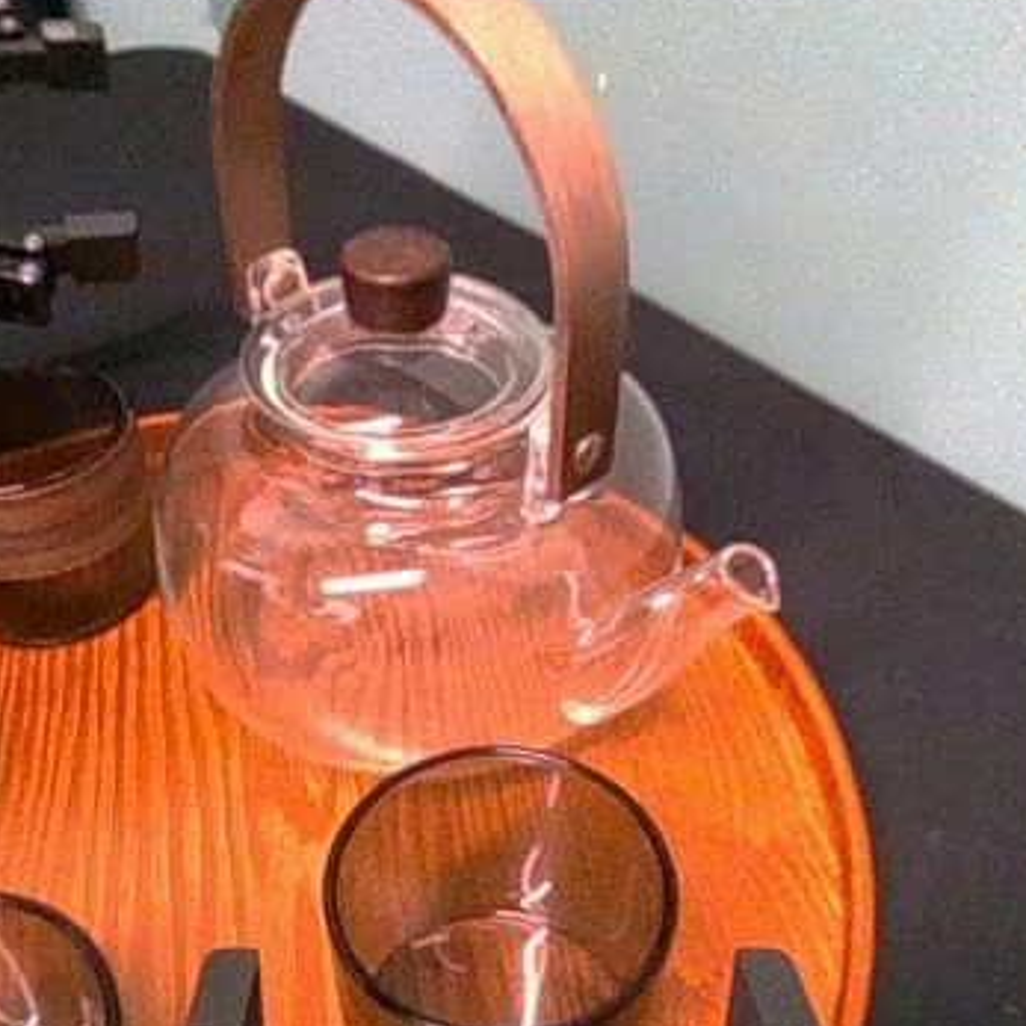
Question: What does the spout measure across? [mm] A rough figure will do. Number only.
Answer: 19

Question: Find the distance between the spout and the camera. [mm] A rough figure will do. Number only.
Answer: 270

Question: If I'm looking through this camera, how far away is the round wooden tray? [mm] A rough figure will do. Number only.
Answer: 310

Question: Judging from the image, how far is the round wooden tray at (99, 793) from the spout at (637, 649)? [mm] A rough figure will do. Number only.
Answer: 148

